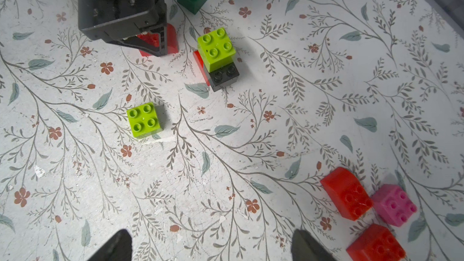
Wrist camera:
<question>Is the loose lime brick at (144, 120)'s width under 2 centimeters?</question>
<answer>no</answer>
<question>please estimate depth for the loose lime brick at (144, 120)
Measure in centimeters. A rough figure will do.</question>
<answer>about 23 centimeters</answer>
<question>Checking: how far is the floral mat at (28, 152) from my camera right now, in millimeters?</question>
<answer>about 239 millimeters</answer>
